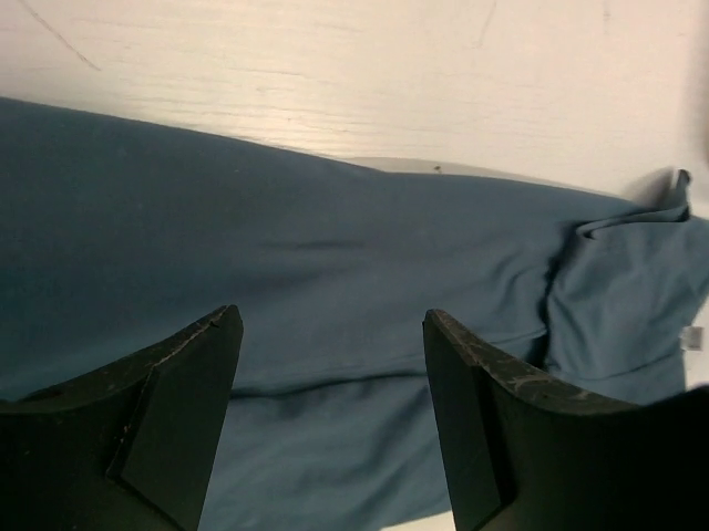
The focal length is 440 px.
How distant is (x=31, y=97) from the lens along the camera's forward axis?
0.153 metres

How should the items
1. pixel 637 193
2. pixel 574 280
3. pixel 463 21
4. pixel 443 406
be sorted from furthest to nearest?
1. pixel 637 193
2. pixel 574 280
3. pixel 463 21
4. pixel 443 406

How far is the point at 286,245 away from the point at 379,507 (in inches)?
7.19

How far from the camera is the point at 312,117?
0.206 metres

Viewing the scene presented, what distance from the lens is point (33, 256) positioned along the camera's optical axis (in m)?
0.162

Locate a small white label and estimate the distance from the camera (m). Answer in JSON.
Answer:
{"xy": [692, 337], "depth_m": 0.449}

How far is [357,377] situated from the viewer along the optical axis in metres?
0.249

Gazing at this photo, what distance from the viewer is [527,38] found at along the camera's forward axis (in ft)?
0.861

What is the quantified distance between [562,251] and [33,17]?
322mm

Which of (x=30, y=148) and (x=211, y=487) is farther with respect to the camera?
(x=211, y=487)

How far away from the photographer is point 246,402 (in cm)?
21.6

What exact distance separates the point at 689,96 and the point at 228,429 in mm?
447

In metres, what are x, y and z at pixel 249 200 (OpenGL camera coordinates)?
(-0.043, 0.031, -0.196)

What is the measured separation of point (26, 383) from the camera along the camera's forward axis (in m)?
0.170

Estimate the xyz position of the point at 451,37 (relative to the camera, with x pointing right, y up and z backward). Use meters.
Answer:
(0.057, 0.127, -0.235)

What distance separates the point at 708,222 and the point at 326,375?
16.45 inches

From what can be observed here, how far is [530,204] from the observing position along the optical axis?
0.950ft

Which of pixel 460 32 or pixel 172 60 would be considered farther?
pixel 460 32
